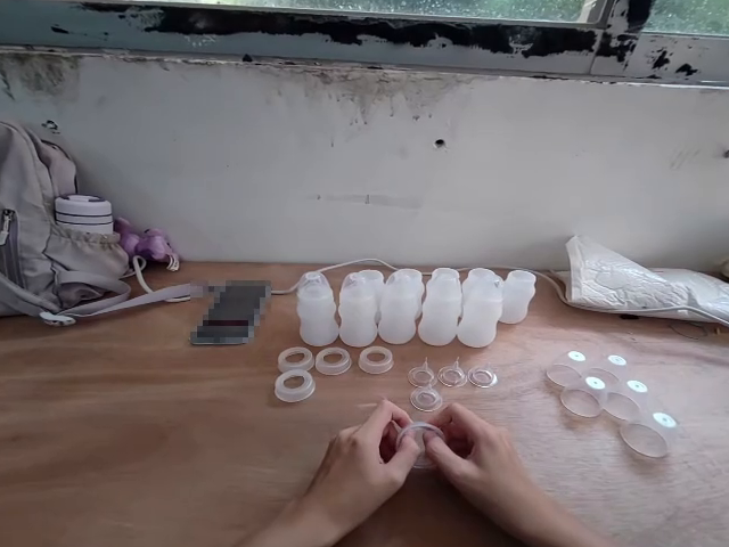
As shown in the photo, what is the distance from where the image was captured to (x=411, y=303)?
18.18 inches

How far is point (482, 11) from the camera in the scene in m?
0.454

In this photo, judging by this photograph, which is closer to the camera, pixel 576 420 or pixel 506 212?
pixel 576 420

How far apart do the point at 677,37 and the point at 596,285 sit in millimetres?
502

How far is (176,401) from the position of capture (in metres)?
0.431

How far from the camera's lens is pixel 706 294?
505 millimetres

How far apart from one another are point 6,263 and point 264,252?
0.350 meters

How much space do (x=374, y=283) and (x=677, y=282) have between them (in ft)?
1.514

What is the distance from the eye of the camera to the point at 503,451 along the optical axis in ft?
0.941

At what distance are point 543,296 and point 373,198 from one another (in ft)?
1.193

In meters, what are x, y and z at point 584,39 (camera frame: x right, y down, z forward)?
(0.303, -0.426, 0.453)

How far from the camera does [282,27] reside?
47.6 centimetres

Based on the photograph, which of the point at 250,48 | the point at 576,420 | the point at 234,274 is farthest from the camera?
the point at 234,274

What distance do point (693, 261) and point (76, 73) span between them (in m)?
1.086

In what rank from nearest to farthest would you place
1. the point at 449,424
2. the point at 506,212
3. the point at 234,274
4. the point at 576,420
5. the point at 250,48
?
the point at 449,424 < the point at 576,420 < the point at 250,48 < the point at 506,212 < the point at 234,274

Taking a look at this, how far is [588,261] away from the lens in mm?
546

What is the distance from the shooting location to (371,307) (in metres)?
0.461

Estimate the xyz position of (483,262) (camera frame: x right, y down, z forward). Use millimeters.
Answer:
(235, -29, 691)

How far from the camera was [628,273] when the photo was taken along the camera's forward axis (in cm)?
52.1

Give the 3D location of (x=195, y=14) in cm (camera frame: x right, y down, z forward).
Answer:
(-21.6, -44.4, 47.2)

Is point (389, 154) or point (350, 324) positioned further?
point (389, 154)

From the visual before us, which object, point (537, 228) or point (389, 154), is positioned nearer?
point (389, 154)

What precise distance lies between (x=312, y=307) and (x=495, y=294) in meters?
0.229
